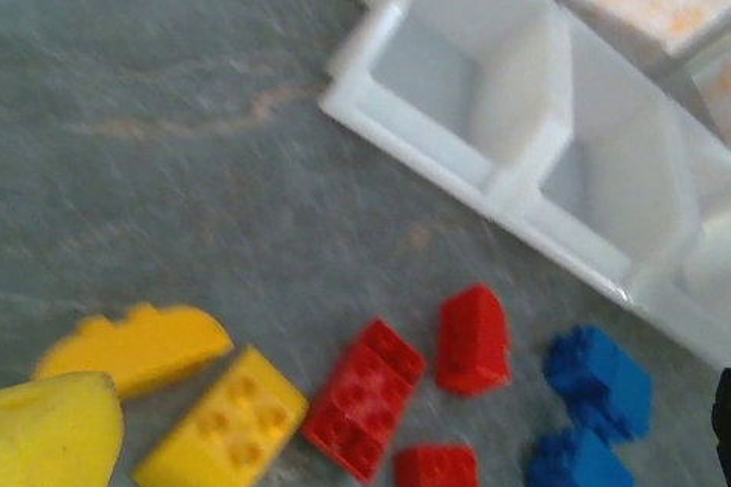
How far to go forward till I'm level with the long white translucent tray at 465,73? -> 38.6 centimeters
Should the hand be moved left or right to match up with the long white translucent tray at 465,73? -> right
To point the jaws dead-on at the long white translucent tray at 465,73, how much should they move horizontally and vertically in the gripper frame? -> 4.0 centimeters right, 6.2 centimeters down
